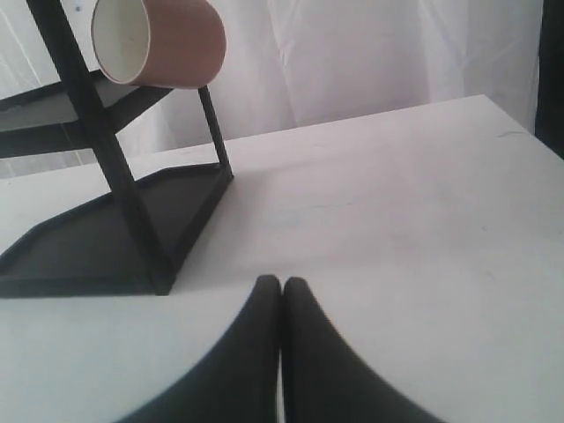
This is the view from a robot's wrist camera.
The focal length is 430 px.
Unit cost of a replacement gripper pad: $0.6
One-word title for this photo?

Rack

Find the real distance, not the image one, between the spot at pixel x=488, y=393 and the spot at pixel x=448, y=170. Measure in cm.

29.6

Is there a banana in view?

No, there is no banana in view.

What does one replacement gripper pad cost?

One replacement gripper pad costs $0.6.

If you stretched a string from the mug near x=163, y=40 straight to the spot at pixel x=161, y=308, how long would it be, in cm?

24.2

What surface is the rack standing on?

It is standing on a plain white surface.

